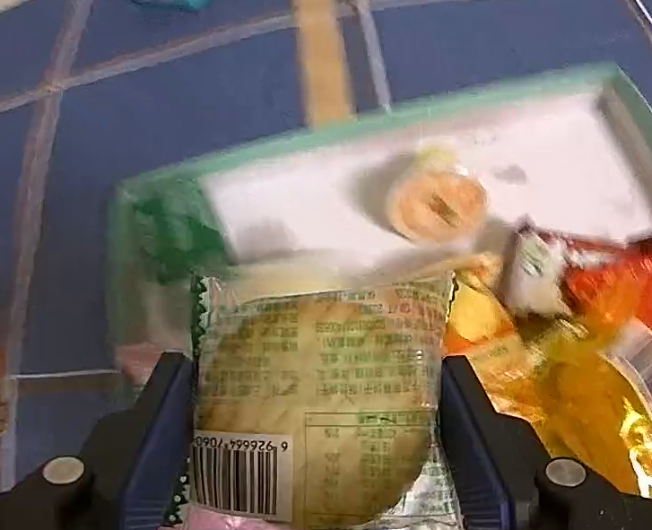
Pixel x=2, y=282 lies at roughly 31.5 cm from the camera.
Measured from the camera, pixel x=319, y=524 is 10.1 cm away.
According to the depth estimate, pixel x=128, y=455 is 8.6 cm from the camera.
